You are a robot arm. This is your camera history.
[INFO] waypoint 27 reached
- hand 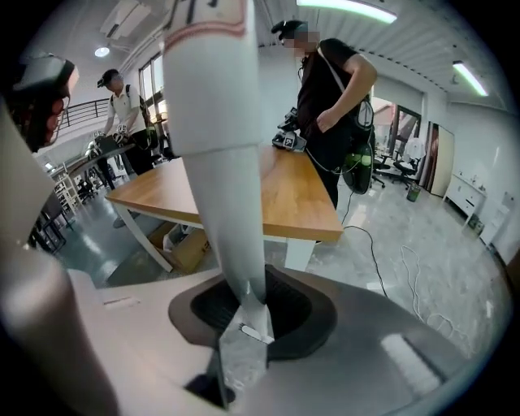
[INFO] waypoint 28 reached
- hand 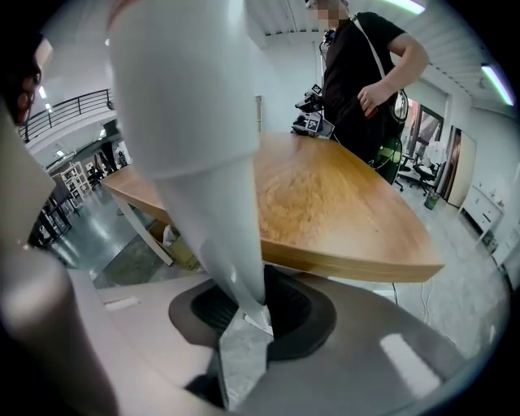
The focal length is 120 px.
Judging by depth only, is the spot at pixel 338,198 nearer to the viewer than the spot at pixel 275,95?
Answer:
Yes
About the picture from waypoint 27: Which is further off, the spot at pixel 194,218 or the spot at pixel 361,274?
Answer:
The spot at pixel 361,274
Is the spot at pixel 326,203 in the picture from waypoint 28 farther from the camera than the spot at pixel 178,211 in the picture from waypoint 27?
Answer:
No
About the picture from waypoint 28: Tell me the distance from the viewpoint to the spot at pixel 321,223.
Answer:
9.0cm
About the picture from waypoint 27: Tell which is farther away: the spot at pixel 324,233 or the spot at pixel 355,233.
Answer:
The spot at pixel 355,233
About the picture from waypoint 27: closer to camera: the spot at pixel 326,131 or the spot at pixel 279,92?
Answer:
The spot at pixel 326,131
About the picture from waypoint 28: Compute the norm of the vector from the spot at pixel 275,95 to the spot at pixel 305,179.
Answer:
321.6cm
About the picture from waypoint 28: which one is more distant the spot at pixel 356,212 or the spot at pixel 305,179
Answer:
The spot at pixel 305,179
